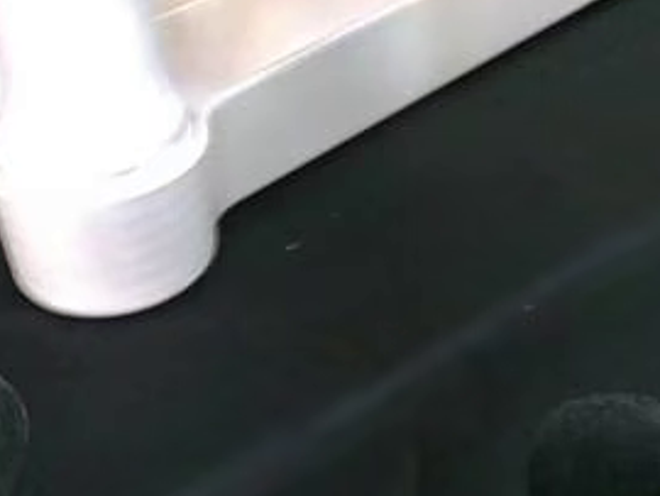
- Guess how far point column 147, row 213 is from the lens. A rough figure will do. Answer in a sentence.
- It's roughly 22 centimeters from the lens.
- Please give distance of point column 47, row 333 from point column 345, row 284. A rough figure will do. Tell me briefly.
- Estimated: 7 centimeters.
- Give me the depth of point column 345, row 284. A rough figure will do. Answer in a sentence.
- It's roughly 23 centimeters from the lens.
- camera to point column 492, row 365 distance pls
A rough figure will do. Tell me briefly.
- 22 centimeters from the camera.
